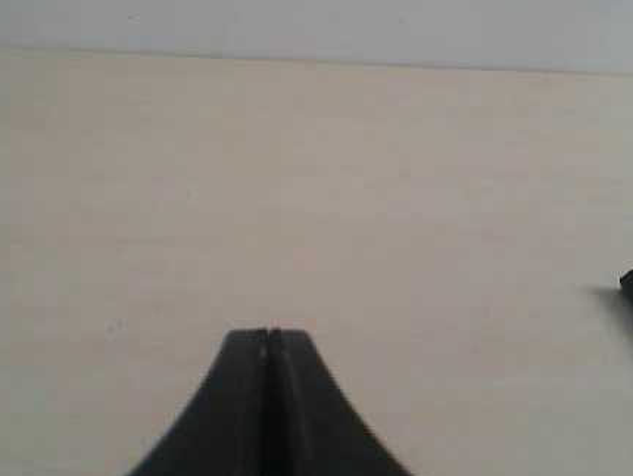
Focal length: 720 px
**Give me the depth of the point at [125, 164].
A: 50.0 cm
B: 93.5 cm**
A

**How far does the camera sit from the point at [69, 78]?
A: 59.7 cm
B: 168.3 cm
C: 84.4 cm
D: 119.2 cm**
A

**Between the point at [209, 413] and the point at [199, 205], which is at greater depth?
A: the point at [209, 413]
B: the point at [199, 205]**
B

